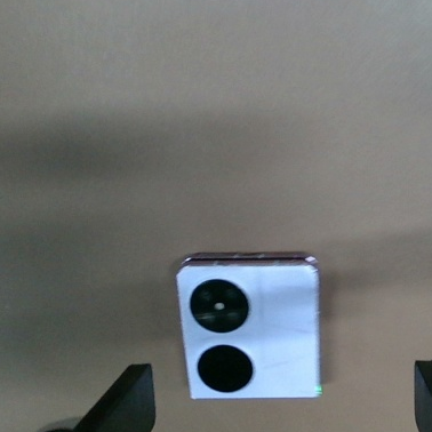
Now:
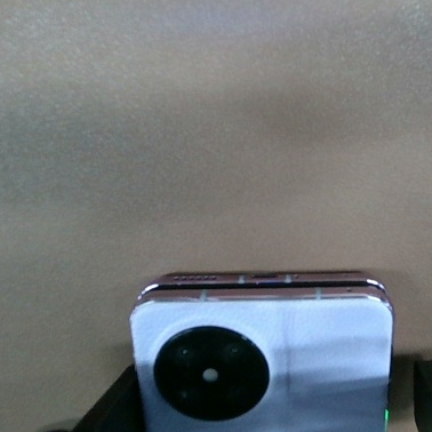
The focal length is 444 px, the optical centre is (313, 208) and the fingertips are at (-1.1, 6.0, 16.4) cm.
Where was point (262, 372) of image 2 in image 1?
[246, 305]
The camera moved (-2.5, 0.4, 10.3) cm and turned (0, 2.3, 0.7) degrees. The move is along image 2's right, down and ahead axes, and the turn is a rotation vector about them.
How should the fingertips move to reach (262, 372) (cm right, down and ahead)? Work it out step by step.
In image 1: (246, 305)
Lens distortion: small
Without the rotation = (246, 305) rotated by (0, -2.3, -0.7) degrees = (229, 307)
Shift in y = 307 - 372 = -65 px
Pixels from centre = 307 - 208 = 99 px
Depth = (focal length * move down - pixels from centre * move ahead) / shift = (444 * 0.4 - 99 * 10.3) / (-65) = (177.6 - 1019.7) / (-65) = -842.1 / (-65) = 13.0 cm
Right of the camera = (x - centre x) * depth / focal length = (262 - 313) * 13.0 / 444 = -1.5 cm
Down from the camera = (y - centre y) * depth / focal length = (372 - 208) * 13.0 / 444 = 4.8 cm
From the fingertips = (right, down, depth) - fingertips = (-1.5, 4.8, 13.0) - (-1.1, 6.0, 16.4) = (-0.4, -1.2, -3.4) cm
Is that point where the fingertips would close? maybe
